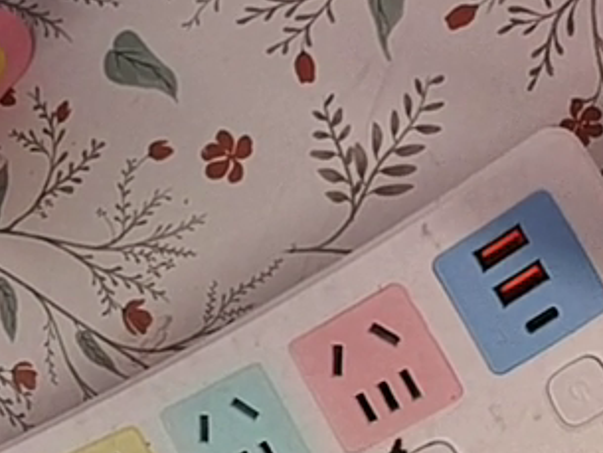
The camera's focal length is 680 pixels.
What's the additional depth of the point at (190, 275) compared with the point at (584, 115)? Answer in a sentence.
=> The point at (190, 275) is farther from the camera than the point at (584, 115) by 29 mm.
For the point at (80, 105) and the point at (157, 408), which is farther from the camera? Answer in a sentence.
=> From the camera's viewpoint, the farther of the point at (80, 105) and the point at (157, 408) is the point at (80, 105).
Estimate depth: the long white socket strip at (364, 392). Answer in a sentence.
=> The image puts the long white socket strip at (364, 392) at a depth of 166 mm.
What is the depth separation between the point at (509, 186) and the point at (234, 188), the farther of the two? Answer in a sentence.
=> Along the optical axis, the point at (234, 188) lies beyond the point at (509, 186) by 49 mm.
